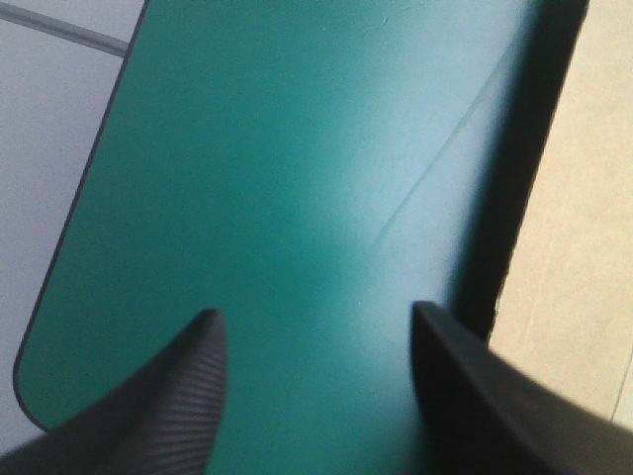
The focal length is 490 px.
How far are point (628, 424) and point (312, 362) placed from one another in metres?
0.172

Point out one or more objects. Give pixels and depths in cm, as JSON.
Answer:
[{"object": "box", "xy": [585, 229], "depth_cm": 25.0}]

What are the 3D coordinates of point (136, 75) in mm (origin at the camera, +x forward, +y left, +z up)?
(260, 93, 73)

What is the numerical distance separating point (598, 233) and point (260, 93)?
0.617 ft

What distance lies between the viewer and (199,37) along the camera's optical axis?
26.1cm

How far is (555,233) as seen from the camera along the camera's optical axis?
248 mm

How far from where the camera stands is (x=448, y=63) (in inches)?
10.21

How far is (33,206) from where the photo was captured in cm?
26.3

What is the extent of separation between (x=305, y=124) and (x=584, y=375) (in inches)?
7.66

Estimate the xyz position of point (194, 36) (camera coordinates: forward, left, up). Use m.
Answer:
(0.261, 0.063, 0.094)

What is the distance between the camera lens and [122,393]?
8.1 centimetres

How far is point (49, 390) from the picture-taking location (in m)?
0.268

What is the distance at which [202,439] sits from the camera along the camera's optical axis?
0.097m

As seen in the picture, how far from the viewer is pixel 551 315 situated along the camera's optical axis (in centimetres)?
24.9

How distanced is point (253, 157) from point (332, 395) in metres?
0.135
